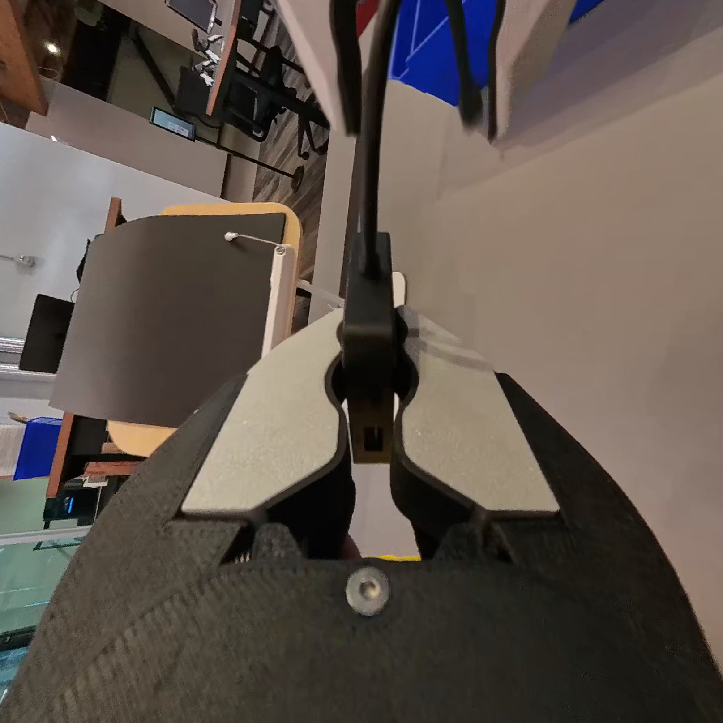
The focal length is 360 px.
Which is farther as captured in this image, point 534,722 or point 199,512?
point 199,512

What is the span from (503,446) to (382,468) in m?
0.446

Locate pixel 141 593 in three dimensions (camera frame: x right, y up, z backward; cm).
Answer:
(-3.1, -3.3, -5.5)

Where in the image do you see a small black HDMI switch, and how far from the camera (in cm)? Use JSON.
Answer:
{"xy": [368, 329], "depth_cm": 8.9}

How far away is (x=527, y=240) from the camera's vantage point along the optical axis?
345mm

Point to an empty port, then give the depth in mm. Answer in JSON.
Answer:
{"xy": [372, 440], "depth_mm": 109}

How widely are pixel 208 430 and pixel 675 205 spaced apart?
0.331 meters

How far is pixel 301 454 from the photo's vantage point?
0.243 ft

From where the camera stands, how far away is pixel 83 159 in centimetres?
392.7

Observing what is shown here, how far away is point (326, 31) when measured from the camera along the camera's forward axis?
0.313 ft

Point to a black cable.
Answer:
(372, 143)

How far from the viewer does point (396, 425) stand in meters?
0.079

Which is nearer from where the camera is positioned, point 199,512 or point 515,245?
point 199,512

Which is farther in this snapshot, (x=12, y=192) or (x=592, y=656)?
(x=12, y=192)

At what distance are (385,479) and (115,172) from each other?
201.17 inches

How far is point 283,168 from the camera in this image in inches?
150.00

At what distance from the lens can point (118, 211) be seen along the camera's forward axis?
1.530 m

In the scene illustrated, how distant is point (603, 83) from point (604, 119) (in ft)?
0.118

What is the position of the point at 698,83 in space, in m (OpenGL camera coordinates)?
(0.241, 0.198, -0.238)

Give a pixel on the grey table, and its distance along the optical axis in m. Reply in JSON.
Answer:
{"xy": [593, 329], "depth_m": 0.284}

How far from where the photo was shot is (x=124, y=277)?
0.533m
